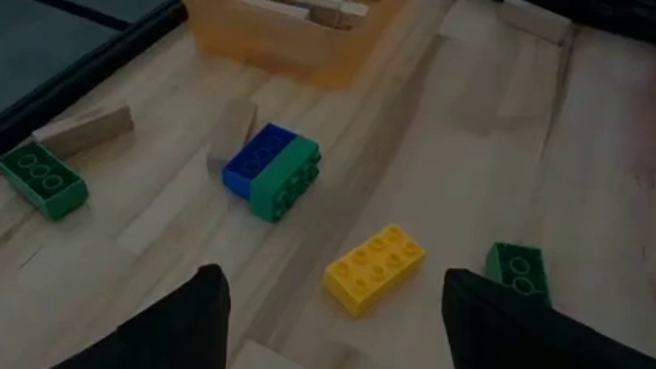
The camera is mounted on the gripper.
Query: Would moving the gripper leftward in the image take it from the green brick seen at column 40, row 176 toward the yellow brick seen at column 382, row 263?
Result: no
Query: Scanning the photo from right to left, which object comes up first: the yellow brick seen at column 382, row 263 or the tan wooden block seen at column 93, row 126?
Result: the yellow brick
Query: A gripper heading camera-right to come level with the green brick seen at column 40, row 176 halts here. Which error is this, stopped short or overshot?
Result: overshot
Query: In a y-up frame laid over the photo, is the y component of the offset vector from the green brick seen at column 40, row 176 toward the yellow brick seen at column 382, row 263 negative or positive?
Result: negative
